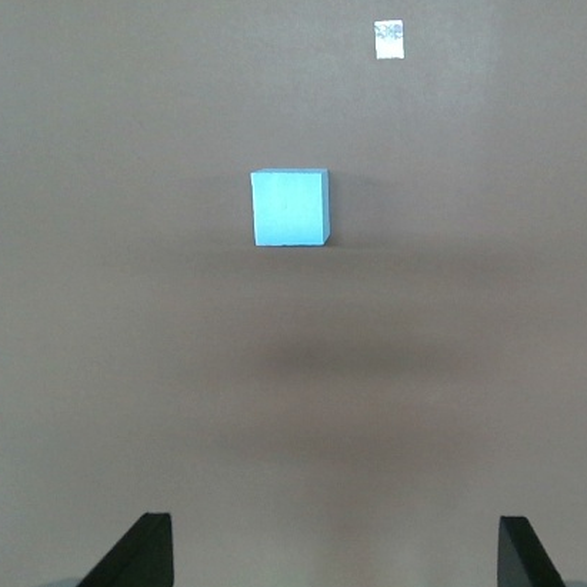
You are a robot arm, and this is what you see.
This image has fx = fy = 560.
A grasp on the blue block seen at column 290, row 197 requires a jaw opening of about 6.4 centimetres.
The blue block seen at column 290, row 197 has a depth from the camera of 47.1 centimetres.
